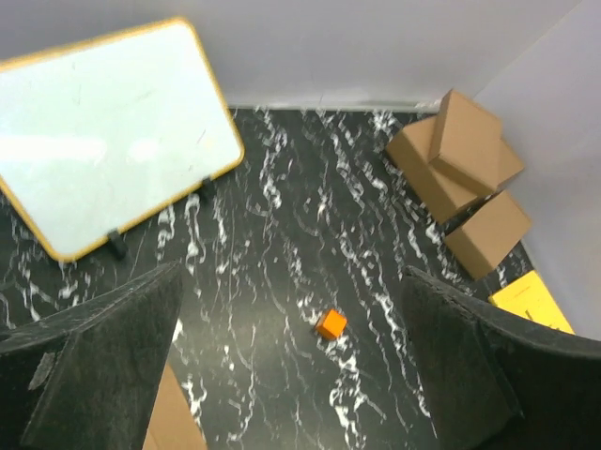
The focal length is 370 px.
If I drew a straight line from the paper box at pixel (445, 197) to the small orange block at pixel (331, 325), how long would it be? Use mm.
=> 336 millimeters
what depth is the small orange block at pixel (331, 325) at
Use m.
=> 0.512 meters
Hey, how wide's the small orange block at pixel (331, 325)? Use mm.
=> 34 millimeters
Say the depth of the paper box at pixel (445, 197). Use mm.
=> 671 millimeters
